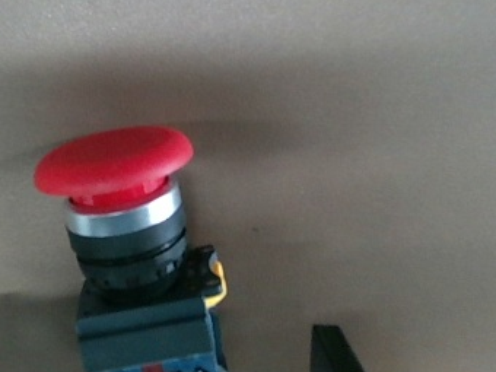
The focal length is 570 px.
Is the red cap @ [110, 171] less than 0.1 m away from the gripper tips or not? yes
